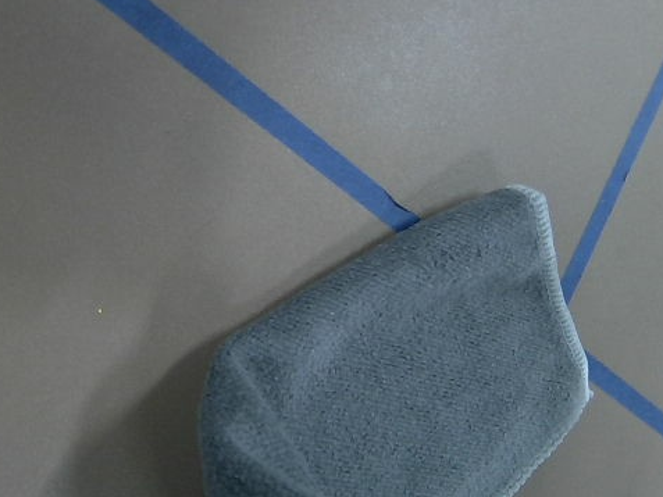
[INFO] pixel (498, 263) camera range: 25.6 cm
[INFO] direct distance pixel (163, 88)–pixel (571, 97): 18.0 cm
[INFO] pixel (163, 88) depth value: 20.3 cm
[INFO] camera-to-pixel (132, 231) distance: 20.2 cm
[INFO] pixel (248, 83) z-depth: 21.6 cm
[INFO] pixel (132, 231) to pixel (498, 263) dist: 14.0 cm
